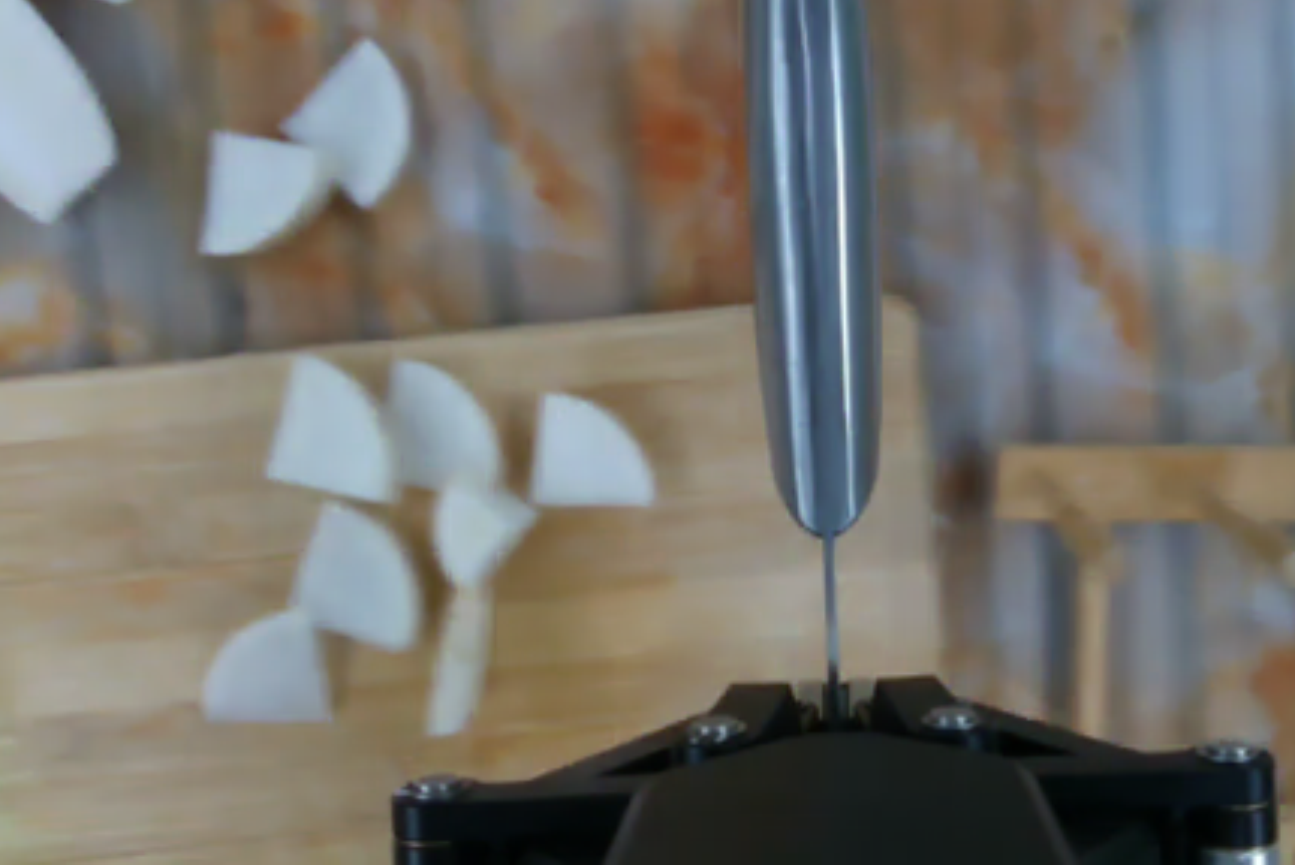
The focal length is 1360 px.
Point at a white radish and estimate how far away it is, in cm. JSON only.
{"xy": [329, 441], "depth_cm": 38.4}
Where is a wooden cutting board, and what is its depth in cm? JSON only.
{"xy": [88, 534], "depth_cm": 39.5}
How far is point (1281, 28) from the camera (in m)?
0.41
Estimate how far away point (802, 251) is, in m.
0.16
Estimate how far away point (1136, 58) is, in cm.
41.1
